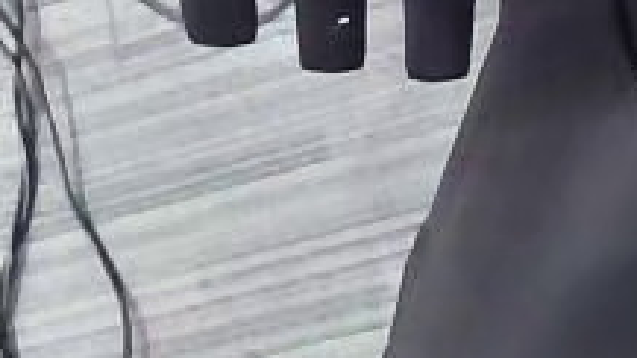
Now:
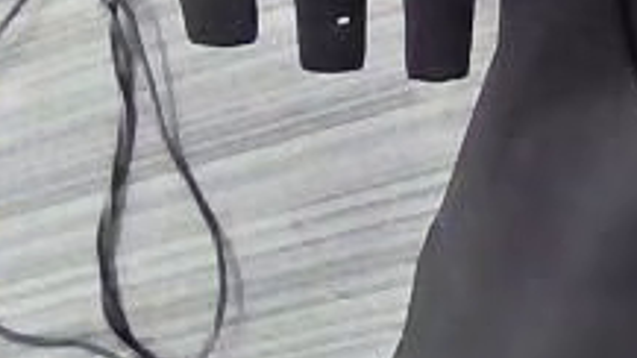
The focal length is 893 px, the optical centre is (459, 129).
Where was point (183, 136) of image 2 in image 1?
[88, 192]
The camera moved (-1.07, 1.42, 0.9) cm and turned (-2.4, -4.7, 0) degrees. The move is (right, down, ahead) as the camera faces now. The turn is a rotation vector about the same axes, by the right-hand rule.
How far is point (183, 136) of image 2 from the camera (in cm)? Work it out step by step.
Same point in image 1: (88, 192)
Lens distortion: small
Without the rotation = (88, 192) rotated by (2.4, 4.7, 0) degrees = (172, 153)
Shift in y = 153 − 136 = 17 px
Pixels from centre = 153 − 129 = 24 px
Depth = (focal length × move down − pixels from centre × move ahead) ÷ shift = (893 × 1.42 − 24 × 0.9) ÷ 17 = (1268.06 − 21.6) ÷ 17 = 1246.46 ÷ 17 = 73.3 cm
